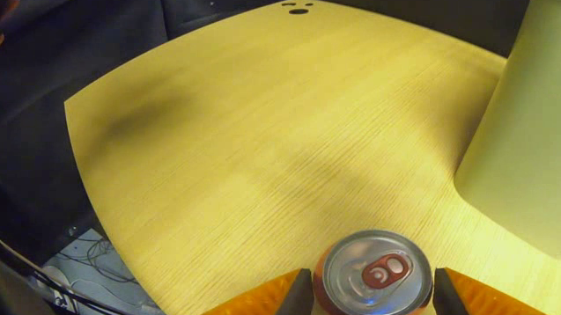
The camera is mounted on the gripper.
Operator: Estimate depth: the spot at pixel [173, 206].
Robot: 28.0 cm.
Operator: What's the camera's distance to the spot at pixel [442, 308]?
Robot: 9.9 cm.
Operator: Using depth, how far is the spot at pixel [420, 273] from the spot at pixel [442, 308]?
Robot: 2.4 cm.
